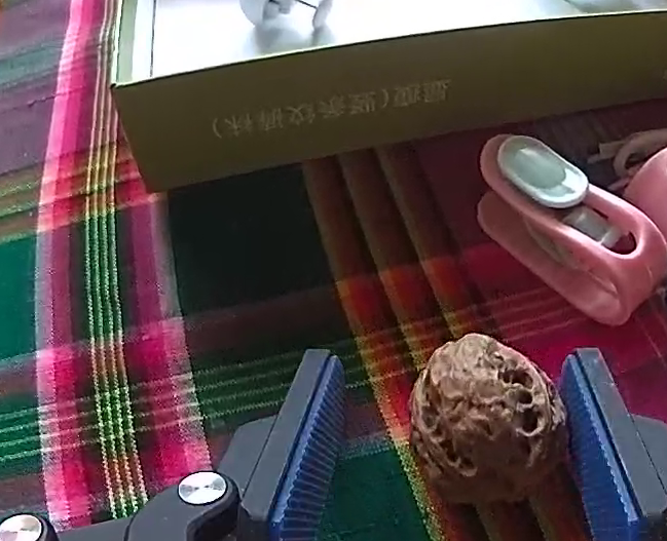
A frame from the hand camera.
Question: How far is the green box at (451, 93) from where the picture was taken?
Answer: Somewhere near 15.2 cm.

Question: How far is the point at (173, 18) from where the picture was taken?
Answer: Somewhere near 20.4 cm.

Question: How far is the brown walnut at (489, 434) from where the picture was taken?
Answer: Somewhere near 10.2 cm.

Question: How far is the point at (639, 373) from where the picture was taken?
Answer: Somewhere near 12.7 cm.

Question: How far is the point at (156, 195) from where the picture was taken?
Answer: Somewhere near 16.3 cm.

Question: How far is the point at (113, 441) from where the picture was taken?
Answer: Somewhere near 12.7 cm.

